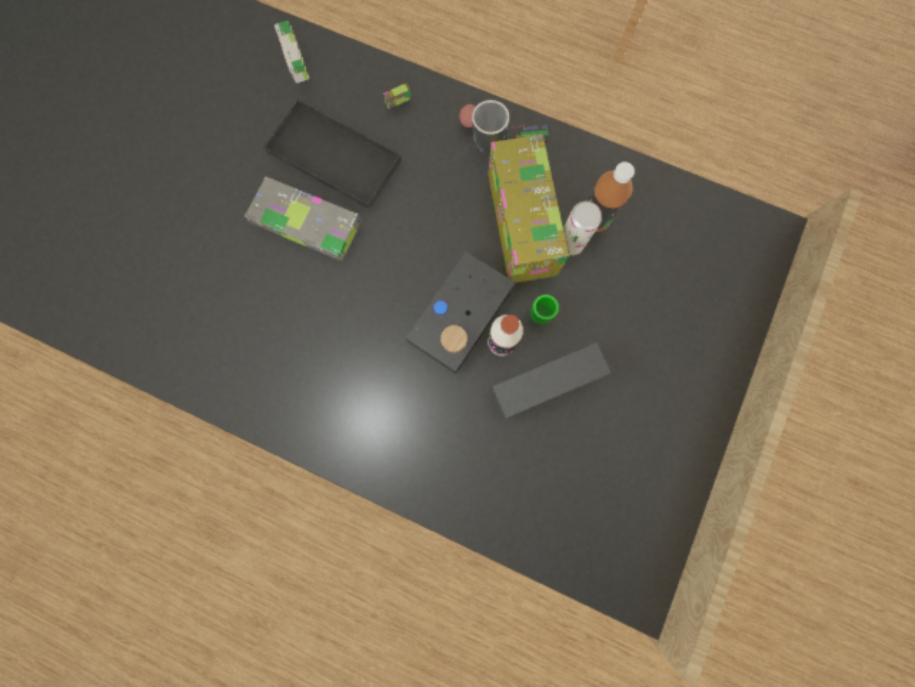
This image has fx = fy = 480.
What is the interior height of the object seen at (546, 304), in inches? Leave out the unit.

2.0

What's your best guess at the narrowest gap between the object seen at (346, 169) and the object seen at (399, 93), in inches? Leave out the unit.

3.4

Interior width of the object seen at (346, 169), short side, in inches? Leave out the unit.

4.8

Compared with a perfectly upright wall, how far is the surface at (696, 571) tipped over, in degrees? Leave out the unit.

0

